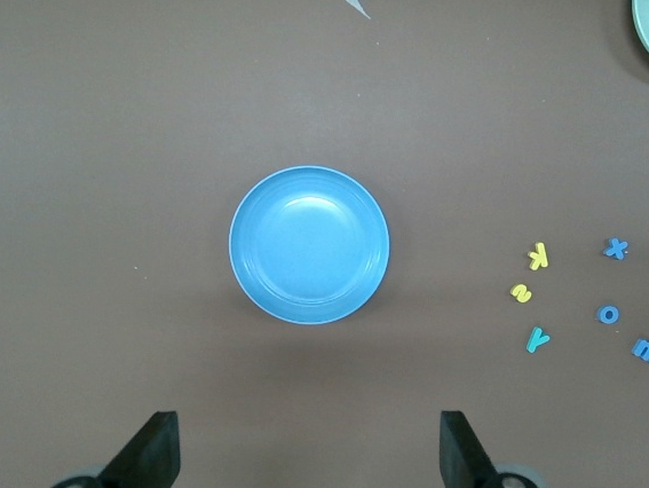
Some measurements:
Prompt: Give me the depth of the point at (410, 435).
Response: 0.598 meters

Prompt: Give me the depth of the point at (544, 175).
Response: 0.560 meters

Prompt: Give me the depth of the point at (173, 55).
Response: 0.553 meters

Prompt: Give me the depth of the point at (318, 22).
Response: 0.546 meters

Prompt: Give me the depth of the point at (62, 196).
Response: 0.573 meters

Prompt: Give me the depth of the point at (76, 380).
Response: 0.598 meters

Prompt: Given 1 meter, is the point at (240, 28) nearer the camera than that?
Response: yes

